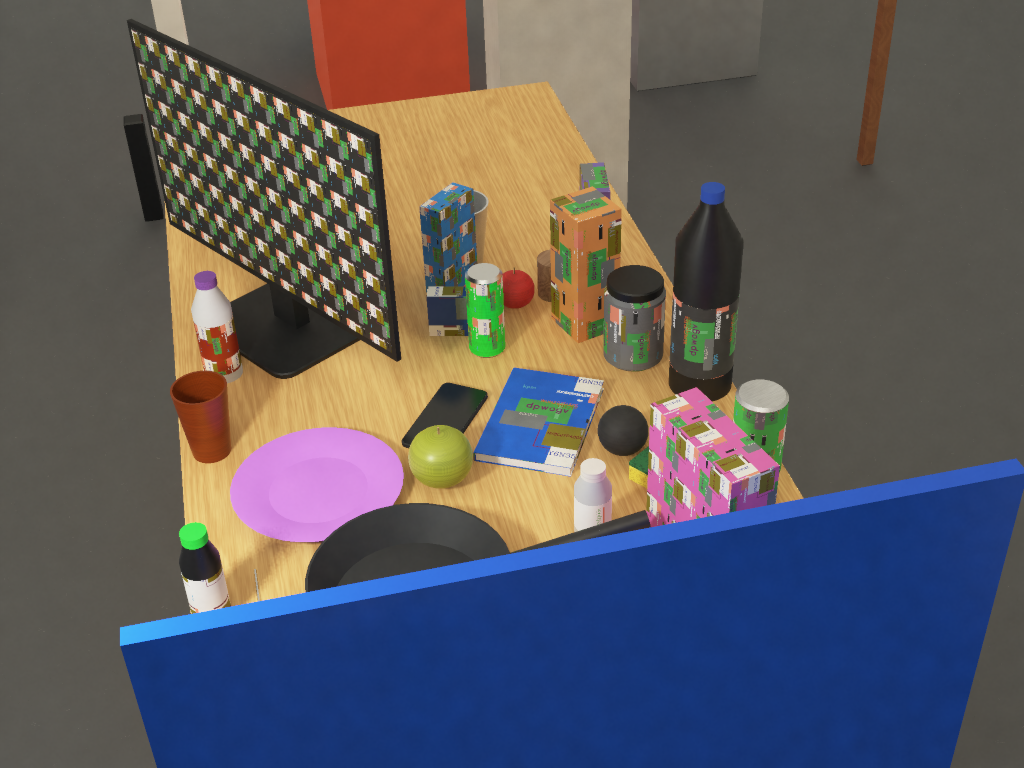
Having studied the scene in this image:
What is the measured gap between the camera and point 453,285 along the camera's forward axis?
6.671 ft

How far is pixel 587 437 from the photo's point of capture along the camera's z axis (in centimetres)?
181.5

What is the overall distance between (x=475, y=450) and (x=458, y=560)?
19.3cm

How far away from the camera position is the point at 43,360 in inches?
119.67

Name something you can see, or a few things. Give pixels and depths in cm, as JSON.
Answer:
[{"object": "jar", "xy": [634, 318], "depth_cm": 186.7}, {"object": "box", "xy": [448, 236], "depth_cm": 197.8}]

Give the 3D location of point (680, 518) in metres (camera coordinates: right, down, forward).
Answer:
(0.194, 0.155, 1.561)

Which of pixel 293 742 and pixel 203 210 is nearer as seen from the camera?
pixel 293 742

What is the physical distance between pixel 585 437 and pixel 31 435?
4.908 ft

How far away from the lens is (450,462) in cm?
169.6

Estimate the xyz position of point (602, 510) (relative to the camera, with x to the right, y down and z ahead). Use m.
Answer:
(0.108, 0.152, 1.622)

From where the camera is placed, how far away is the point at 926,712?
137.5cm

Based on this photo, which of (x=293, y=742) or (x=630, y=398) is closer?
(x=293, y=742)

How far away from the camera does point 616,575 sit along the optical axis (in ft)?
3.771

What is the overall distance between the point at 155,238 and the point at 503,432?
1.925 m

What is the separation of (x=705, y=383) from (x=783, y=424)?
186 millimetres

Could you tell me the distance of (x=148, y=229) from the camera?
3.489 m

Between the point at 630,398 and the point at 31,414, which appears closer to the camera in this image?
the point at 630,398

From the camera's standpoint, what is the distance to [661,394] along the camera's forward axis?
188.5cm
